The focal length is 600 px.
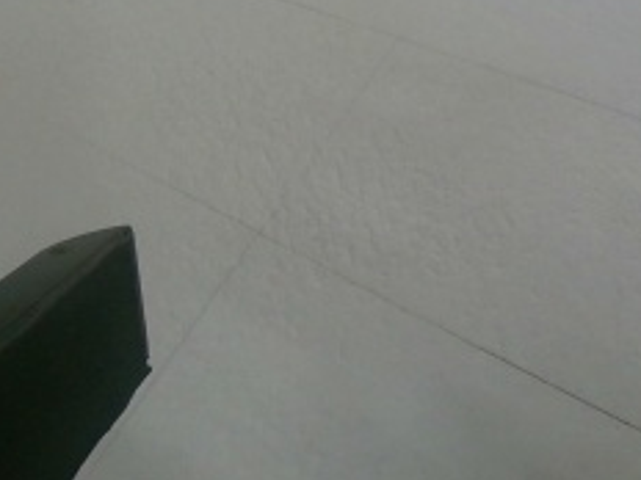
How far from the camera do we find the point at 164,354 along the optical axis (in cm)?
19.3

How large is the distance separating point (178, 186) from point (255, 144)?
3.1 cm

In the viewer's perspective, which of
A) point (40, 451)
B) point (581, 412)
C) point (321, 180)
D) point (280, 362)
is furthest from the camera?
point (321, 180)

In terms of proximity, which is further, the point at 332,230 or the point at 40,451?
the point at 332,230

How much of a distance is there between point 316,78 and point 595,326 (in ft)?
0.435

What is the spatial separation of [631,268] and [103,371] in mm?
148

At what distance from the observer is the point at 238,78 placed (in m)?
0.235

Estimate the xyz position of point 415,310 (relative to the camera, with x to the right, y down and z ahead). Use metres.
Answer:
(0.029, 0.021, 0.180)

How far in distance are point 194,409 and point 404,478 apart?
6.4 cm

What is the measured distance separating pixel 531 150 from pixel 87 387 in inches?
6.26

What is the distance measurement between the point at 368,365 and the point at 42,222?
0.131m

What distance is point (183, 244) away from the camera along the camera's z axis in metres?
0.208

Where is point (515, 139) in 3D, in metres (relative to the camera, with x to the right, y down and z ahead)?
(0.066, -0.034, 0.196)

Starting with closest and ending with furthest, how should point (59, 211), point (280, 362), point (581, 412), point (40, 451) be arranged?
point (40, 451) < point (581, 412) < point (280, 362) < point (59, 211)

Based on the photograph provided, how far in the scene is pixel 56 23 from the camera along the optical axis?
27.3cm

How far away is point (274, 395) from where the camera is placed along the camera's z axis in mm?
179

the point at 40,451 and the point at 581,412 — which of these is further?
the point at 581,412

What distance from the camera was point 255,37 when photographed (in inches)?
9.55

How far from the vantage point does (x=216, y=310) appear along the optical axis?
0.640 ft

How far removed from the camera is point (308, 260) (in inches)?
7.67

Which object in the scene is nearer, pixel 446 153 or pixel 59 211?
pixel 446 153

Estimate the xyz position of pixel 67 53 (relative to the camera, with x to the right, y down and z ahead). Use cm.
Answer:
(-10.6, -7.9, 26.3)

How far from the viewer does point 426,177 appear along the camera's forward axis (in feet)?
0.648
